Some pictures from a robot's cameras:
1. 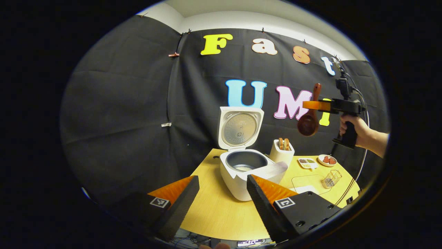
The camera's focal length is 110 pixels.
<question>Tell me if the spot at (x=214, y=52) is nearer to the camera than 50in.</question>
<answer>Yes.</answer>
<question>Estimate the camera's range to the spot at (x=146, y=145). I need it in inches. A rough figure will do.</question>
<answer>27in.</answer>
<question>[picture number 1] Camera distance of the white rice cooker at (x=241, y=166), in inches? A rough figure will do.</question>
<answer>23in.</answer>
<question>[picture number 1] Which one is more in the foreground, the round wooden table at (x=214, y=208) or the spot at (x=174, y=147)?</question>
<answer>The round wooden table at (x=214, y=208).</answer>
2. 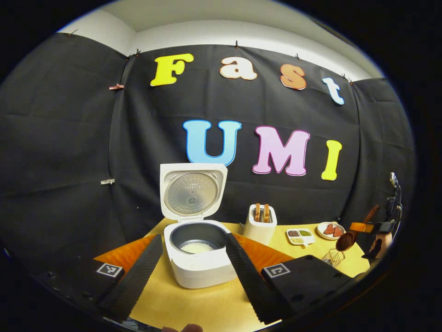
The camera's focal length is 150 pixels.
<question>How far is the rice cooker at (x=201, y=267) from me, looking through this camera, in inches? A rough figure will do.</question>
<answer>11in.</answer>
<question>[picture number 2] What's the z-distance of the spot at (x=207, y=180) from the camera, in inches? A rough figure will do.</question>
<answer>21in.</answer>
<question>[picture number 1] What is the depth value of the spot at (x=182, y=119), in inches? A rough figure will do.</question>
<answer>37in.</answer>
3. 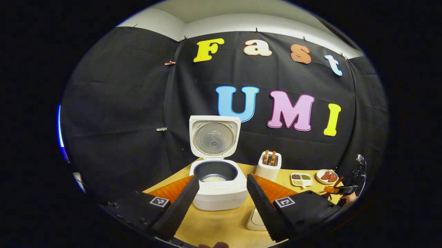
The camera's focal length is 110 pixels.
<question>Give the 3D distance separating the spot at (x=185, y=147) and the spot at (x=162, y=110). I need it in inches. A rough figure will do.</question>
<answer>18in.</answer>
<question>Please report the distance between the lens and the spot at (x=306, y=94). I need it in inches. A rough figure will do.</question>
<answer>24in.</answer>
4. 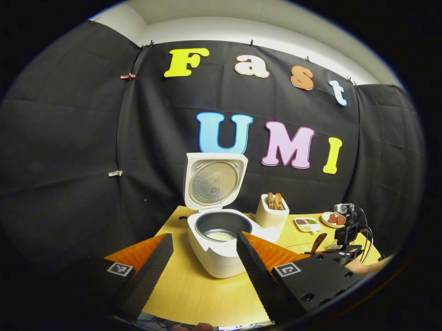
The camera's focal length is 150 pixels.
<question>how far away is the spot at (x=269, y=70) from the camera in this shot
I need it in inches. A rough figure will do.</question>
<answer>30in.</answer>
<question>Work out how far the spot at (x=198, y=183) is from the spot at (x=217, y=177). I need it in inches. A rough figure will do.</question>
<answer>3in.</answer>
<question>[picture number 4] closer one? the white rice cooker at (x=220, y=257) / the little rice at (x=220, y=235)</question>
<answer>The white rice cooker.</answer>
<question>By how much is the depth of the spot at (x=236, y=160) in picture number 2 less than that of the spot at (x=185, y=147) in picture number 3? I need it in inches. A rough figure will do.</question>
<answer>7in.</answer>
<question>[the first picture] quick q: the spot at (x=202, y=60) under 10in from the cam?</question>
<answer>No.</answer>
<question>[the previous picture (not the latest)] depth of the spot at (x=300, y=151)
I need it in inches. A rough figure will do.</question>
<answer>28in.</answer>
